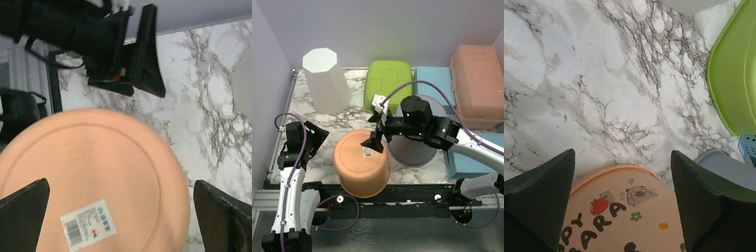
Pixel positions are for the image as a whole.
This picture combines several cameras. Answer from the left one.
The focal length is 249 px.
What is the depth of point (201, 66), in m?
0.584
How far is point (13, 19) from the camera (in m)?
0.230
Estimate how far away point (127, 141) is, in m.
0.244
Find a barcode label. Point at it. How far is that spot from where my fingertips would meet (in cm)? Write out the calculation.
Where the fingertips would meet: at (119, 186), depth ~ 14.9 cm
Barcode label: at (88, 226), depth ~ 21.6 cm
Forward = object depth - fingertip depth = 21.6 - 14.9 = 6.7 cm
Right of the fingertips ~ -2.9 cm
Down from the fingertips ~ 4.4 cm
Distance = sqrt(forward**2 + right**2 + down**2) = sqrt(6.7**2 + (-2.9)**2 + 4.4**2) = 8.5 cm
